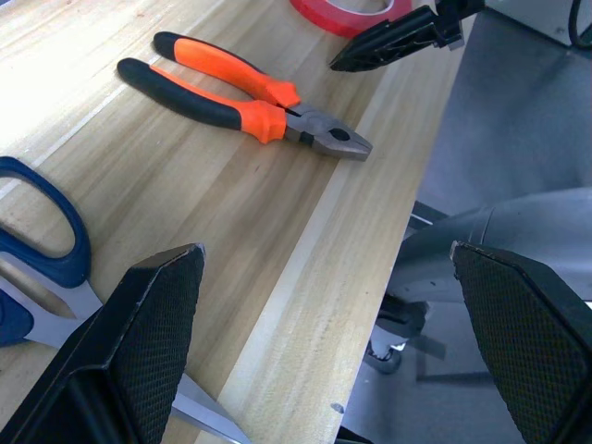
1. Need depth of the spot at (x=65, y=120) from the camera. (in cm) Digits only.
21.1
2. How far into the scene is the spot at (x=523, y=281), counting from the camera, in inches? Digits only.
2.8
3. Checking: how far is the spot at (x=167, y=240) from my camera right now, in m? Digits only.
0.192
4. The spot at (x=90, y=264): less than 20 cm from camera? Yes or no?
yes
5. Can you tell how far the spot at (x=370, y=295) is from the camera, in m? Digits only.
0.202
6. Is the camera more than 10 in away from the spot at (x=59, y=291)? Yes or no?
no
